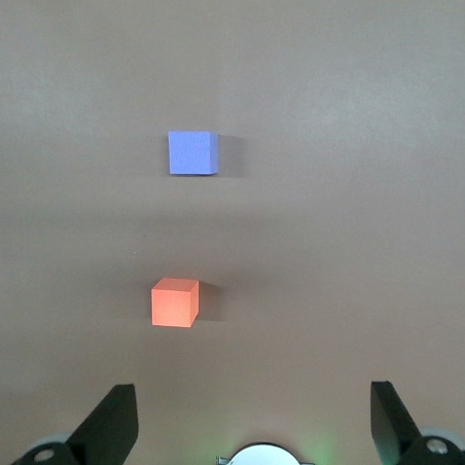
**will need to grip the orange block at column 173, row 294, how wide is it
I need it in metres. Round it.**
0.07

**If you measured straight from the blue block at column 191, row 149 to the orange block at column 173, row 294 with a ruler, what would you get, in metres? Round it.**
0.22

